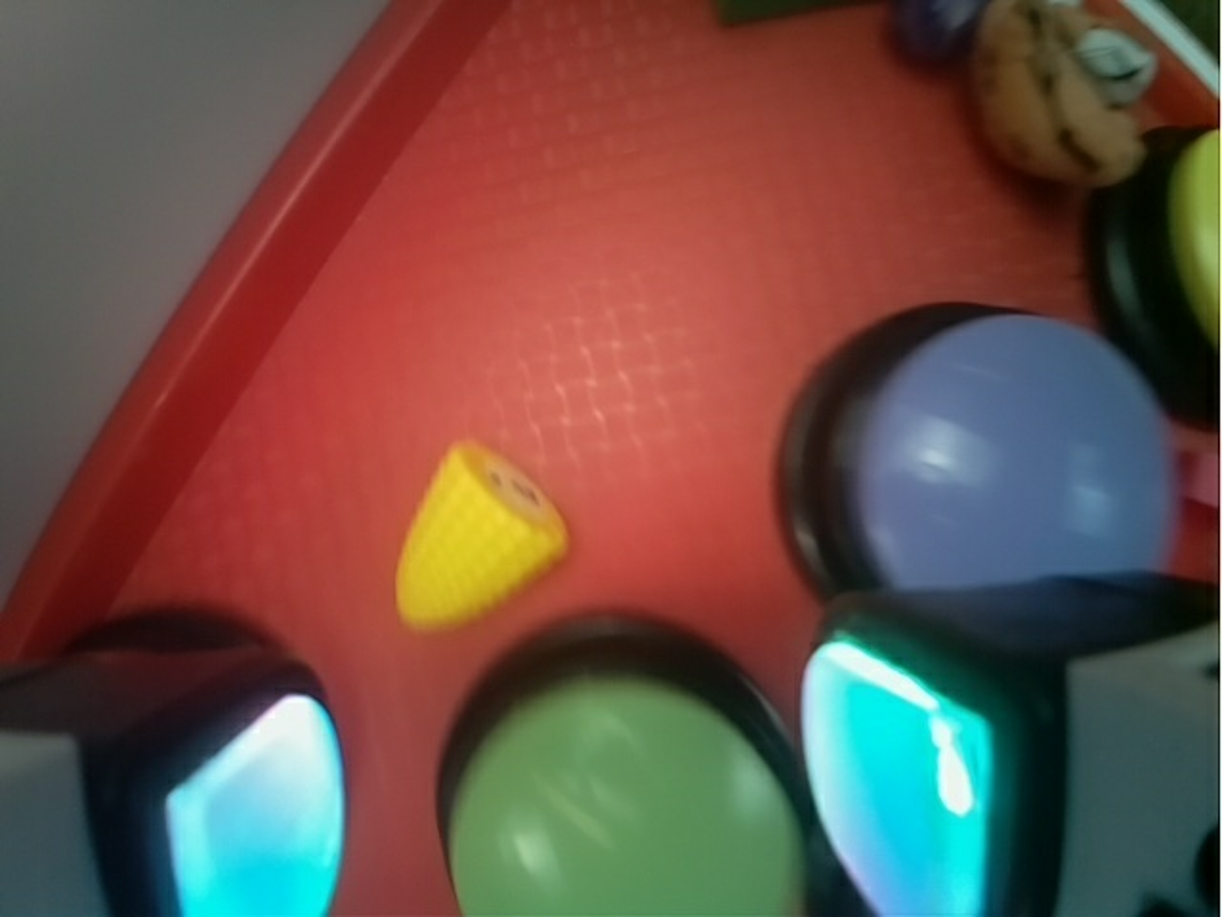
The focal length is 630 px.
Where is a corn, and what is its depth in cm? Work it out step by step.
Pixel: (476, 537)
Opposite edges: (443, 627), (521, 472)
Apparent size = √((521 − 443)² + (627 − 472)²) = 174 px
True size ≈ 4.1 cm
Distance = focal length × true size / apparent size = 630 × 4.1 / 174 = 14.8 cm
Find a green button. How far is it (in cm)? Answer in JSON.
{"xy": [627, 805], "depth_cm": 12.5}
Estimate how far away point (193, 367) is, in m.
0.150
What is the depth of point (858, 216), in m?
0.158
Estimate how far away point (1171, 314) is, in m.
0.138
